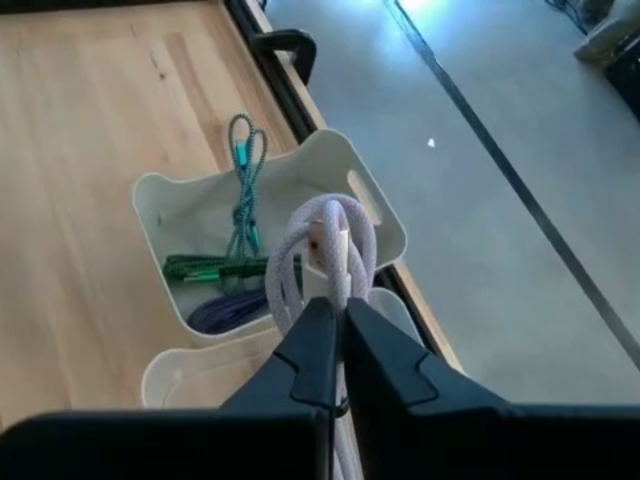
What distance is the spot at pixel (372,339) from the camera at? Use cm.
8.0

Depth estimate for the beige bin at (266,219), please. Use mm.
417

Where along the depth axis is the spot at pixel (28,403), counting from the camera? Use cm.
30.3

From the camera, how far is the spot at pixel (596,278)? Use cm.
169.2

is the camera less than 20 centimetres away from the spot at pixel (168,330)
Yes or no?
No.

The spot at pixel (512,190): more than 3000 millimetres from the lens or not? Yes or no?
No.

